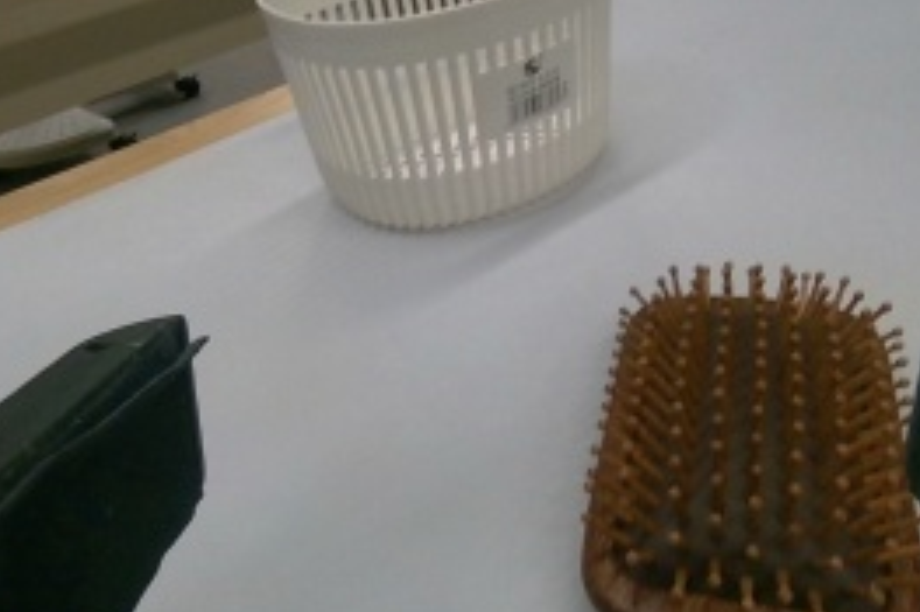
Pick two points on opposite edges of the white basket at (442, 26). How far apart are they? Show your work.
Physical size ≈ 14.3 cm
Opposite edges: (278, 52), (606, 52)
Size in the image = 606 - 278 = 328 px
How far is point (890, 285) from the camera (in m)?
0.281
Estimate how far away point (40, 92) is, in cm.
131.0
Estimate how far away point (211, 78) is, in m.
2.127
